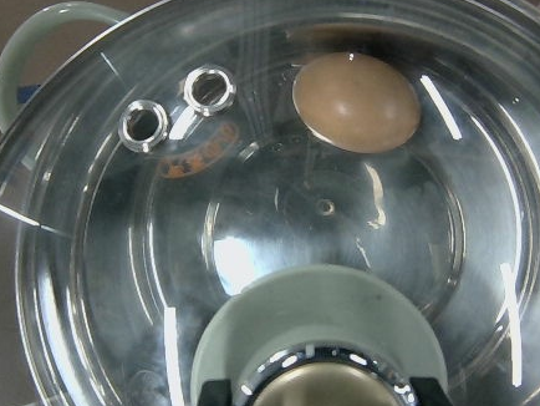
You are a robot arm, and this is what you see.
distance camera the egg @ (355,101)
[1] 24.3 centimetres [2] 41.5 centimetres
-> 1
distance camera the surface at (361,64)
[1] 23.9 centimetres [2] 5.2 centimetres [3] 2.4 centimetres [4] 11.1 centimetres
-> 1
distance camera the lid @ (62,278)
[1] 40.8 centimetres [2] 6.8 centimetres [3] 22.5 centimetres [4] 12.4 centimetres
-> 3
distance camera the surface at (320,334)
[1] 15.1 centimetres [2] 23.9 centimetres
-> 1
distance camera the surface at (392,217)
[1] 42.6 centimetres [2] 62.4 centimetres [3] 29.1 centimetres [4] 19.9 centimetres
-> 3
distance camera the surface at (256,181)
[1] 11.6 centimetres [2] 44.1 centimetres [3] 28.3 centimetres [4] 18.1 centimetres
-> 3
